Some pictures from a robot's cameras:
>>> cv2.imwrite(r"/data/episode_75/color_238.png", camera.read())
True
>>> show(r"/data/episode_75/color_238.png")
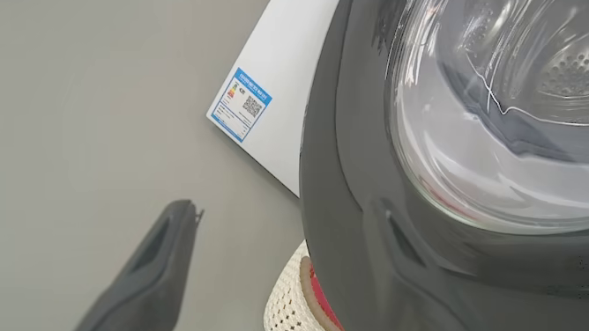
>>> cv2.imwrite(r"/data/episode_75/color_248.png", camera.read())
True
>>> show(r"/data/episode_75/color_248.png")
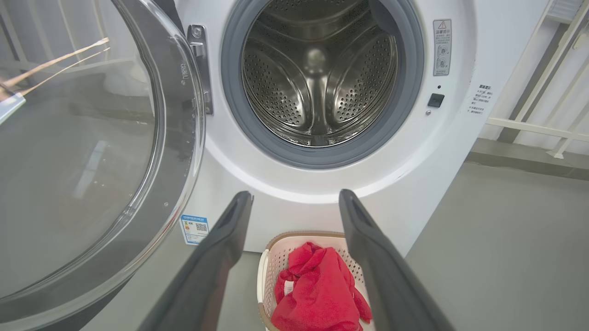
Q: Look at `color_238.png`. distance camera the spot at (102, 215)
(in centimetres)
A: 51.5
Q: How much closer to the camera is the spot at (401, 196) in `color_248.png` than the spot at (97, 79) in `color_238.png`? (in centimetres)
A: 15.7
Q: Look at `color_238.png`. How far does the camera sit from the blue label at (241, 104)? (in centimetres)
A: 61.2
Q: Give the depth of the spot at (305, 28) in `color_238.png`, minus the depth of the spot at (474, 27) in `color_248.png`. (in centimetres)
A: 21.8
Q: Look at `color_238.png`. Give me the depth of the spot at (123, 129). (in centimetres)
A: 60.4
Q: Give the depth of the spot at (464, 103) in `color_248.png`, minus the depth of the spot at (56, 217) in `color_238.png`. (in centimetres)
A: -12.8
